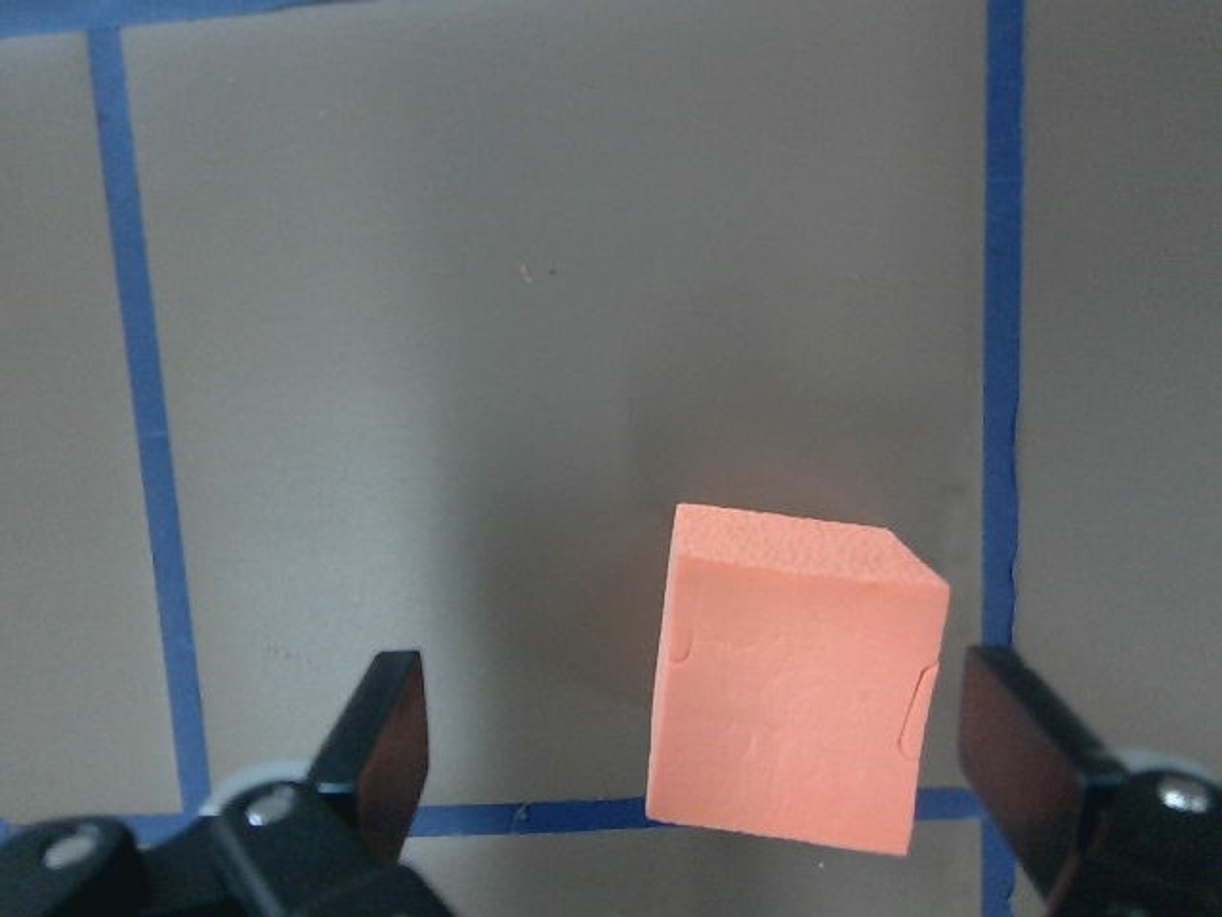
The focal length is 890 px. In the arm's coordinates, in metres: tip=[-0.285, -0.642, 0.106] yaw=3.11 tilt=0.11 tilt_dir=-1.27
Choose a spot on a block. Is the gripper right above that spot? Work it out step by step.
Block: pixel (799, 644)
Where the gripper would land: (688, 612)
Gap right in the image ≈ 0.023 m
Gap up in the image ≈ -0.007 m
Image right, in the arm's axes = (cos(yaw), sin(yaw)) = (cos(3.11), sin(3.11)) = (-1.000, 0.032)
Image up, in the arm's axes = (-sin(yaw), cos(yaw)) = (-0.032, -1.000)
Move = gap right * image right + gap up * image up = 0.023 * (-1.000, 0.032) + (-0.007) * (-0.032, -1.000) = (-0.023, 0.008) m
Goal = tip + move = (-0.285, -0.642) + (-0.023, 0.008) = (-0.308, -0.634) m
Length of the move = sqrt((-0.023)^2 + 0.008^2) = 0.024 m
Lined up (within 0.02 m)? 0.024 >= 0.02, so no
